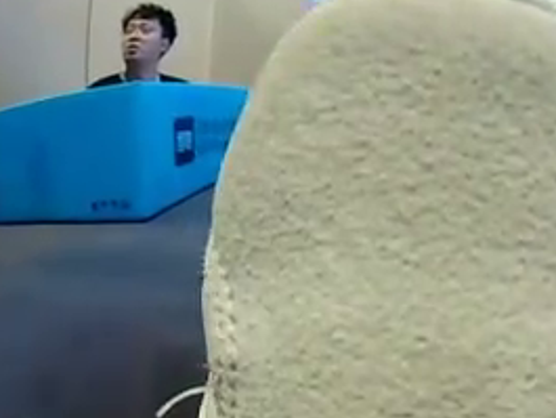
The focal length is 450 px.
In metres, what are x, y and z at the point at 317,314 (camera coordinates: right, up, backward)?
(0.004, -0.012, -0.050)

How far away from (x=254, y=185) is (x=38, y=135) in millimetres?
492

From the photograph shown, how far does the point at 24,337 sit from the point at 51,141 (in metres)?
0.293

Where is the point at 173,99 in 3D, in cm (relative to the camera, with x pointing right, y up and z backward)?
(-12.3, 12.5, -48.9)

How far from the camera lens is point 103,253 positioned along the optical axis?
1.169ft

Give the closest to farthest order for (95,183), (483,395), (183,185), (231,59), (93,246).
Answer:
1. (483,395)
2. (93,246)
3. (95,183)
4. (183,185)
5. (231,59)

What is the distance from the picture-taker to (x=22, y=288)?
11.37 inches

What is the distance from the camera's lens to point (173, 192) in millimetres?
506

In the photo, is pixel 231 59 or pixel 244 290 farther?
pixel 231 59

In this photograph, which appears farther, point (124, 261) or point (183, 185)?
point (183, 185)

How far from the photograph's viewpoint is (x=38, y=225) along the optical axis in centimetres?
47.4

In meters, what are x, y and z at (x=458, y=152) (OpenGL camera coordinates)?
(0.020, 0.007, -0.046)

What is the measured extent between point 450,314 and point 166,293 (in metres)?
0.248

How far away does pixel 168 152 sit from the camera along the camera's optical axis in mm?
492

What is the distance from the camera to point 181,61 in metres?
2.659

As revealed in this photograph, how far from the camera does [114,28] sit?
2.367m

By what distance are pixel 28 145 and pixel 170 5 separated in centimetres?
241.2

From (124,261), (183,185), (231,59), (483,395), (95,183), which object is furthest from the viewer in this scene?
(231,59)

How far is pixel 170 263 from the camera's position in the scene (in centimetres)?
32.5

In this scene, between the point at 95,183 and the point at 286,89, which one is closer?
the point at 286,89

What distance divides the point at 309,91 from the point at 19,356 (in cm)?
22.4

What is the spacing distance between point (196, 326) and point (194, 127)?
1.211 feet

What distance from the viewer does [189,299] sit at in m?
0.262
